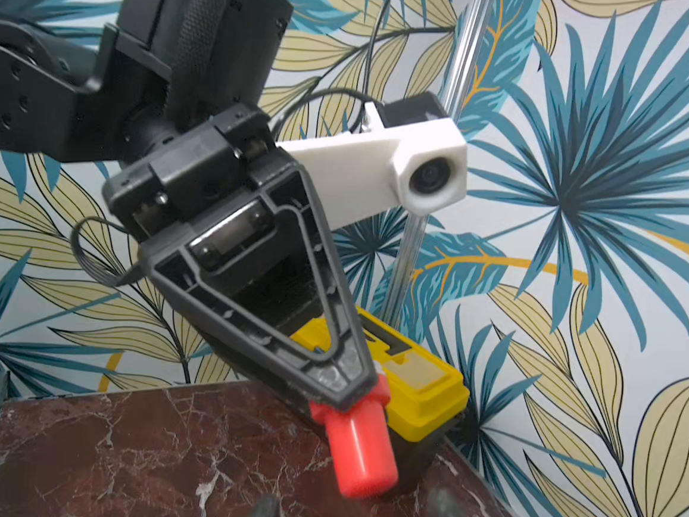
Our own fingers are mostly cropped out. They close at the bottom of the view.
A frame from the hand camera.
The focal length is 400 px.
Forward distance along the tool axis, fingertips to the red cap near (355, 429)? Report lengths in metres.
0.025

